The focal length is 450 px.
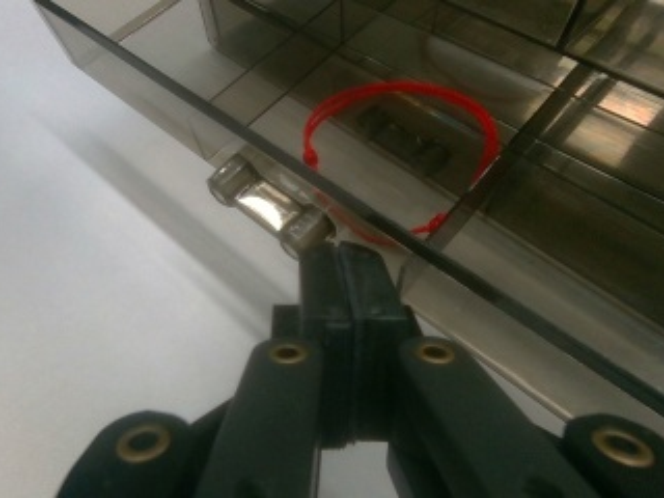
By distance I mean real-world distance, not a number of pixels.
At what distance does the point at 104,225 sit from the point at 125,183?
0.02 m

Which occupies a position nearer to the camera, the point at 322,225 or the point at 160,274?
the point at 322,225

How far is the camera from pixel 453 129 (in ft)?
0.61

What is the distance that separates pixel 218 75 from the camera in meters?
0.21

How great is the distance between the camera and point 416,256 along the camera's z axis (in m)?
0.09

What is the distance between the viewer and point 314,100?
19.6cm

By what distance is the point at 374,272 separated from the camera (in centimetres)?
9.2

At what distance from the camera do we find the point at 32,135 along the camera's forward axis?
7.45 inches

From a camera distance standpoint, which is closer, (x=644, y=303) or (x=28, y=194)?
(x=644, y=303)

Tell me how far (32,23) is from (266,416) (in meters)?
0.28

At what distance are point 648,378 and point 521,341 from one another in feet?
0.27

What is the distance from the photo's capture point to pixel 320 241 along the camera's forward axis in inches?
4.39

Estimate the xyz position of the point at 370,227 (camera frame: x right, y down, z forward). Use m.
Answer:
(0.008, -0.005, 0.094)

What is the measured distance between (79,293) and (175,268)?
34 mm

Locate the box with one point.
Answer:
(582, 156)

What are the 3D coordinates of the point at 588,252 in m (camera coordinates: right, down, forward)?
(0.084, 0.001, 0.155)

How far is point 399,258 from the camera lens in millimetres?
94

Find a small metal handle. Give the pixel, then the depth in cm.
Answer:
(270, 208), 11.8 cm

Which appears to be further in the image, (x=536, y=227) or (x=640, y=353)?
(x=536, y=227)
